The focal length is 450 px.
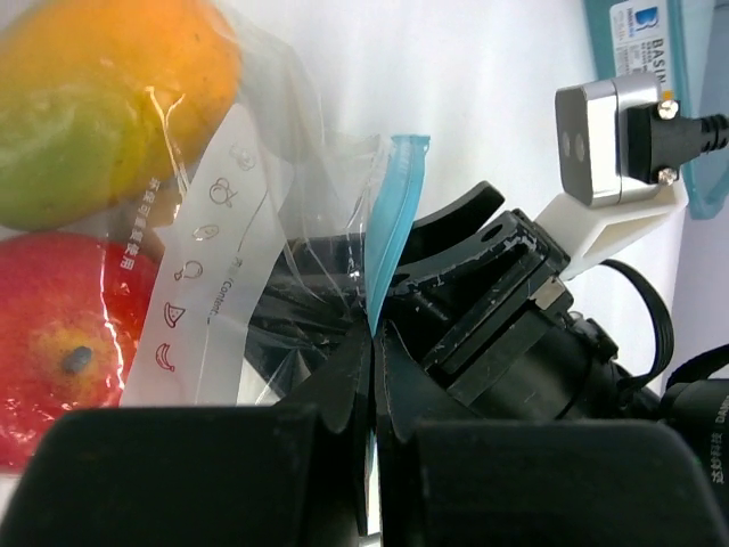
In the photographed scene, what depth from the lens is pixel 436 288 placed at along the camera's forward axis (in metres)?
0.15

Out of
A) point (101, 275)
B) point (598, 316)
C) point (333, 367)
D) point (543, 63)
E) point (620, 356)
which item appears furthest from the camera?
point (620, 356)

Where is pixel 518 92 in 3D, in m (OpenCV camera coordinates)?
(0.124, -0.151, 0.369)

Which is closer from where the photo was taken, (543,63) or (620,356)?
(543,63)

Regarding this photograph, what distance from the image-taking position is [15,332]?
0.16 metres

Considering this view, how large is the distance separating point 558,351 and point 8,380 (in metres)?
0.20

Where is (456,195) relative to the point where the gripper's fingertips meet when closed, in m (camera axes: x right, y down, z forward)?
(0.062, -0.077, 0.179)

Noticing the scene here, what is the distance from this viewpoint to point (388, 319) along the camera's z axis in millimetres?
153

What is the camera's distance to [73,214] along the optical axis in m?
0.17

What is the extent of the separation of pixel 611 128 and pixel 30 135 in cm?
20.3

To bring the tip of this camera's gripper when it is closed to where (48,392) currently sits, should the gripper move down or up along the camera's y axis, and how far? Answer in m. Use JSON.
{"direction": "down", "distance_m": 0.026}

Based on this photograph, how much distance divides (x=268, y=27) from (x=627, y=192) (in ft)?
0.62

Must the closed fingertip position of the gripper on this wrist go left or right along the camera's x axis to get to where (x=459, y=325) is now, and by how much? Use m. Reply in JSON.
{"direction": "right", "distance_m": 0.028}

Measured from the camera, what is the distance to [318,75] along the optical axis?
0.25 m

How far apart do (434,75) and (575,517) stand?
0.32 meters

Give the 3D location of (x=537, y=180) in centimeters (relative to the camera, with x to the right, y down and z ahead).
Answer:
(14.9, -8.4, 39.7)

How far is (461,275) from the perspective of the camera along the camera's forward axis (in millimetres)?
146

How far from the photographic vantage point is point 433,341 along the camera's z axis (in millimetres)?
150

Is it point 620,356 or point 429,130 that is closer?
point 429,130

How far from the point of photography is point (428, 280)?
14.5 cm

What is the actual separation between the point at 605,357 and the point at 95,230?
0.21m

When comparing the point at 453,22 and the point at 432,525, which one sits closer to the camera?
the point at 432,525

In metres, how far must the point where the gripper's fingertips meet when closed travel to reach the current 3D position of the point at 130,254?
0.11

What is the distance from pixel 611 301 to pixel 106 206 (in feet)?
1.70

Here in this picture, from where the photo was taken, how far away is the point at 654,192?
145 mm

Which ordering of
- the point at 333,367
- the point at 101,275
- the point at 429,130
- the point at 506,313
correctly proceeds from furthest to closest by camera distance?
the point at 429,130 → the point at 101,275 → the point at 506,313 → the point at 333,367

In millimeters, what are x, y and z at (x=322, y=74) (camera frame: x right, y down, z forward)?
(-27, -112, 249)
